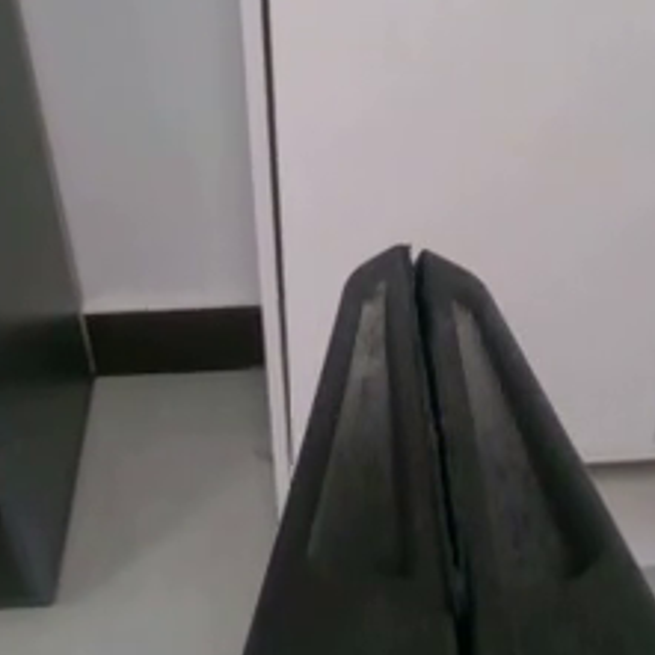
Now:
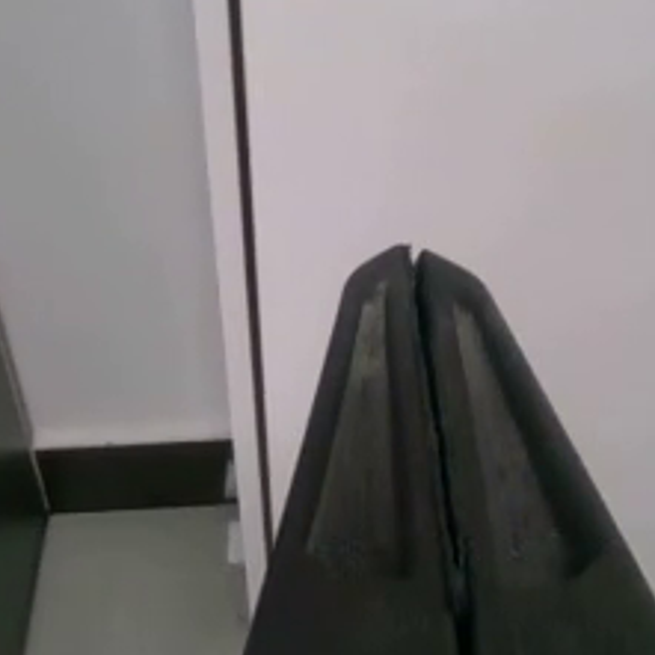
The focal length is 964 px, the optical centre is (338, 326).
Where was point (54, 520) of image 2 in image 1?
[99, 382]
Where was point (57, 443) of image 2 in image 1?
[103, 308]
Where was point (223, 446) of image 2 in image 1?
[250, 312]
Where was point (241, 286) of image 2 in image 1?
[258, 75]
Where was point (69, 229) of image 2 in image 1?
[117, 115]
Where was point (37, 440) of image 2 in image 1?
[86, 305]
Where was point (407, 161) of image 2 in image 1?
out of view
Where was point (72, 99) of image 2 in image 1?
[122, 0]
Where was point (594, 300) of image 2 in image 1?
[514, 90]
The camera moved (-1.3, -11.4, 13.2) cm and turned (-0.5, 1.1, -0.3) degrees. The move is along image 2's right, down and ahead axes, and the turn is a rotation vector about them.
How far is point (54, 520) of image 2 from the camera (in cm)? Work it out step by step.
Match in image 1: (99, 382)
Lens distortion: small
With the camera's turn undone = (99, 382) rotated by (0.5, -1.1, 0.3) degrees = (79, 373)
Parallax in y = 373 − 520 = -147 px
Pixels from centre = 373 − 326 = 47 px
Depth = (focal length × move down − pixels from centre × move ahead) ÷ parallax = (964 × (-11.4) − 47 × 13.2) ÷ (-147) = (-10989.6 − 620.4) ÷ (-147) = -11610 ÷ (-147) = 79.0 cm
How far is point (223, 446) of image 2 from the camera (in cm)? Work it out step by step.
Match in image 1: (250, 312)
Lens distortion: small
With the camera's turn undone = (250, 312) rotated by (0.5, -1.1, 0.3) degrees = (231, 303)
Parallax in y = 303 − 446 = -143 px
Pixels from centre = 303 − 326 = -23 px
Depth = (focal length × move down − pixels from centre × move ahead) ÷ parallax = (964 × (-11.4) − (-23) × 13.2) ÷ (-143) = (-10989.6 − (-303.6)) ÷ (-143) = -10686 ÷ (-143) = 74.7 cm
